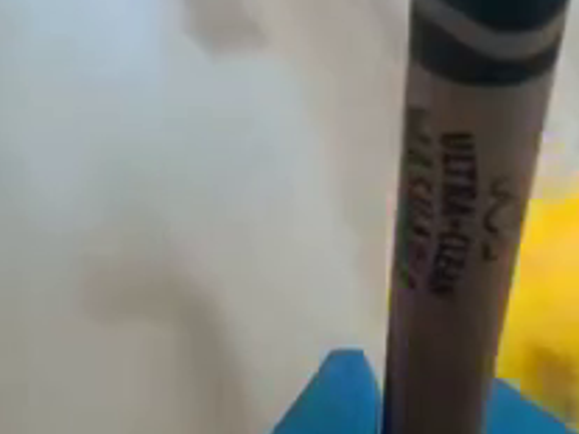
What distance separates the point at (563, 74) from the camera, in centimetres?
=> 31.6 centimetres
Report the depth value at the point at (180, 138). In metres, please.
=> 0.312 metres
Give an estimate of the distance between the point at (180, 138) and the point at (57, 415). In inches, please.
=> 4.1 inches
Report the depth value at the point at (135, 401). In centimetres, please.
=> 25.4 centimetres
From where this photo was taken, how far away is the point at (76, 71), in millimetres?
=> 336 millimetres
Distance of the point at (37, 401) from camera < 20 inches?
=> yes
